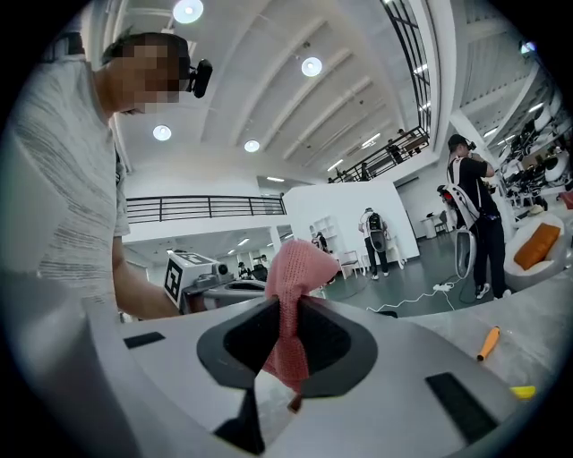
What distance is there between the surface at [260, 216] and the surface at [261, 185]? [centimeters]
Answer: 183 centimeters
Would you say the surface at [226, 312] is behind the surface at [402, 189], depth-wise, from the camera's view?
Answer: no
So how far away from us is the surface at [261, 185] in this picture? [centimeters]
Answer: 595 centimeters
What is the depth value of the surface at [260, 216]? [centimeters]
Answer: 499 centimeters
distance camera the surface at [291, 309]
[centimeters]
Answer: 10 centimeters
I want to know how far the surface at [297, 111] is from the surface at [323, 196]. [centimeters]
Answer: 368 centimeters
Tell me how far it is between the surface at [226, 312] and the surface at [291, 309]. [centimeters]
Answer: 5 centimeters
